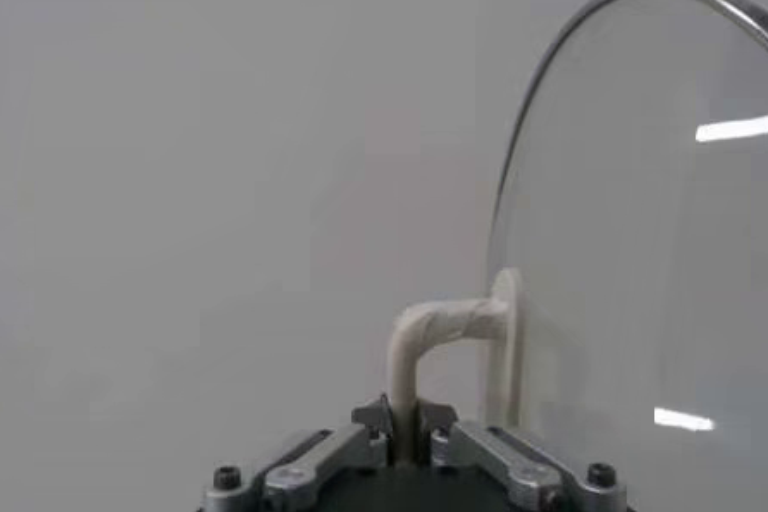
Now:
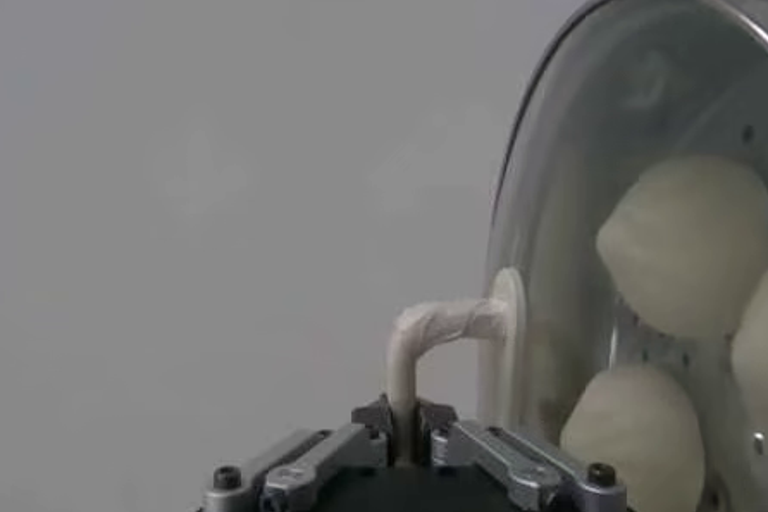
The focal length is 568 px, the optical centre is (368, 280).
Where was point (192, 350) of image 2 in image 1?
[444, 114]
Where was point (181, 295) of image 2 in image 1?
[440, 62]
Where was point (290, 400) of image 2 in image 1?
[533, 169]
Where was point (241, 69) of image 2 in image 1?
out of view
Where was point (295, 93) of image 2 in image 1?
out of view
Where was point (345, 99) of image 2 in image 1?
out of view
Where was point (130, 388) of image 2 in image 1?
[384, 144]
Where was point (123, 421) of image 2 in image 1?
[375, 173]
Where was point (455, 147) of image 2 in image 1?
out of view
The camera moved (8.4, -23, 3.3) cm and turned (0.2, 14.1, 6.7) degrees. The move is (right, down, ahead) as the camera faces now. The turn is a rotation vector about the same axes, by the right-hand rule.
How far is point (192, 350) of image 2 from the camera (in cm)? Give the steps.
Same point in image 1: (444, 114)
Lens distortion: small
With the camera's turn undone = (444, 114) rotated by (-0.2, -14.1, -6.7) degrees = (284, 116)
Parallax in y = 116 − 350 = -234 px
Pixels from centre = 116 − 280 = -164 px
Depth = (focal length × move down − pixels from centre × move ahead) / parallax = (568 × (-23) − (-164) × 3.3) / (-234) = (-13064 − (-541.2)) / (-234) = -12522.8 / (-234) = 53.5 cm
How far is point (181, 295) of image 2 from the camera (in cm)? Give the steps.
Same point in image 1: (440, 62)
Lens distortion: small
With the camera's turn undone = (440, 62) rotated by (-0.2, -14.1, -6.7) degrees = (274, 65)
Parallax in y = 65 − 295 = -230 px
Pixels from centre = 65 − 280 = -215 px
Depth = (focal length × move down − pixels from centre × move ahead) / parallax = (568 × (-23) − (-215) × 3.3) / (-230) = (-13064 − (-709.5)) / (-230) = -12354.5 / (-230) = 53.7 cm
